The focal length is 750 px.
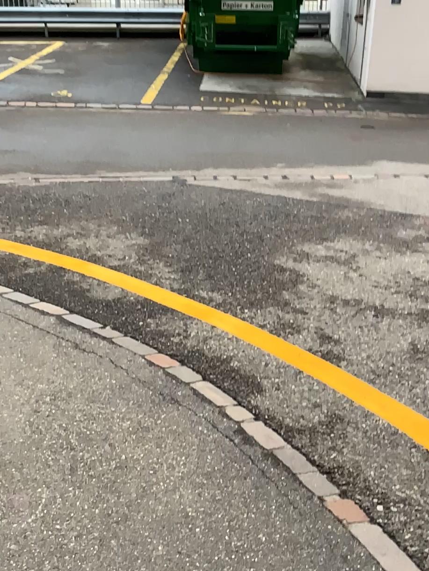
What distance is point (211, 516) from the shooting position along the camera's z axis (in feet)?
8.00

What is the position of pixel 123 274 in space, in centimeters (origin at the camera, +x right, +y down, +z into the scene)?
(-55, -6, 450)

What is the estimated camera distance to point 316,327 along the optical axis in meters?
3.89

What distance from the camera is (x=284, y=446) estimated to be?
284 centimetres

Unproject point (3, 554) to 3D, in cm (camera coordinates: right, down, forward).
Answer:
(-63, 81, 226)

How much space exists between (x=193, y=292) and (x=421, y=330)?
1.29 meters

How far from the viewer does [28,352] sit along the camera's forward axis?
11.5ft

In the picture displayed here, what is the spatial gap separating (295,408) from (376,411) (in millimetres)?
339

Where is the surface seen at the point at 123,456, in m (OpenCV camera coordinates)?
(-0.33, 0.63, 2.74)

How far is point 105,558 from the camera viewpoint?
225 centimetres

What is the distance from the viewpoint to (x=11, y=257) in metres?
4.66

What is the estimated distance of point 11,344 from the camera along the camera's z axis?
3.56 m

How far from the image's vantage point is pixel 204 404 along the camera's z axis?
10.2 ft

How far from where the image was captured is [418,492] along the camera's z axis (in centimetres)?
262
